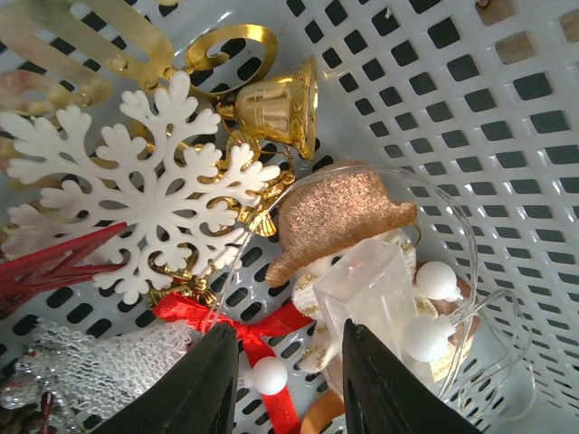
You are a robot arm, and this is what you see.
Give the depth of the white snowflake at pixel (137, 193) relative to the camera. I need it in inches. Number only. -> 4.3
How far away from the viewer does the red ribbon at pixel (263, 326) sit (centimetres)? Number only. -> 15.2
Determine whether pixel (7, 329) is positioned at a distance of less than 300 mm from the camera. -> Yes.
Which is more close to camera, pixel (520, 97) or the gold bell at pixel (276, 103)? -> pixel (520, 97)
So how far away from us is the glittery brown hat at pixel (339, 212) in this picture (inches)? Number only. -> 5.2
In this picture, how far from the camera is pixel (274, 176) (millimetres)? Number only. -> 126
